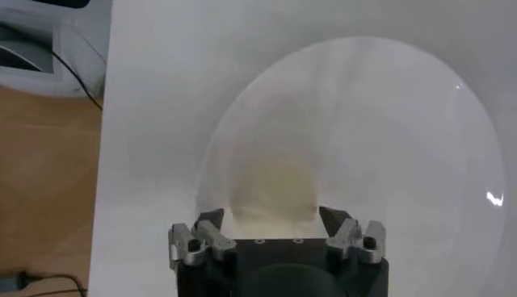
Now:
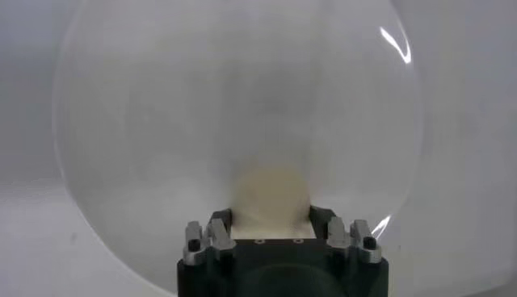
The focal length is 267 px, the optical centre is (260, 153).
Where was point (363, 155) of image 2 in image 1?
[437, 244]
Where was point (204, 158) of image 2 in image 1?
[299, 231]
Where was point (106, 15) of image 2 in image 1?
[246, 110]
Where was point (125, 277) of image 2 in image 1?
out of view
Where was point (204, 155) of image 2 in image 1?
[299, 228]
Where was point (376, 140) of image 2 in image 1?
[452, 232]
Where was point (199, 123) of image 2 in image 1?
[299, 201]
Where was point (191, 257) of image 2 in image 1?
on the gripper
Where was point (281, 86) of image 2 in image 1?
[374, 176]
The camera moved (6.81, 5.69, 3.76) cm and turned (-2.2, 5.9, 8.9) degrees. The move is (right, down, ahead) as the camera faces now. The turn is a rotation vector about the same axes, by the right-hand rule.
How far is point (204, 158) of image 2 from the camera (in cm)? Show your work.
Same point in image 1: (299, 231)
Lens distortion: small
Corrected for the turn = (299, 231) rotated by (2.2, -5.9, -8.9) degrees = (282, 214)
Parallax in x = 282 − 204 = 78 px
Pixels from centre = 282 − 260 = 22 px
Depth = (focal length × move right − pixels from centre × move ahead) / parallax = (267 × 6.81 − 22 × 3.76) / 78 = (1818.27 − 82.72) / 78 = 1735.55 / 78 = 22.3 cm
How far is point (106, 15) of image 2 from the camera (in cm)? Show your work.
Same point in image 1: (246, 110)
Lens distortion: small
Corrected for the turn = (246, 110) rotated by (2.2, -5.9, -8.9) degrees = (211, 104)
Parallax in x = 211 − 106 = 105 px
Pixels from centre = 211 − 260 = -49 px
Depth = (focal length × move right − pixels from centre × move ahead) / parallax = (267 × 6.81 − (-49) × 3.76) / 105 = (1818.27 − (-184.24)) / 105 = 2002.51 / 105 = 19.1 cm
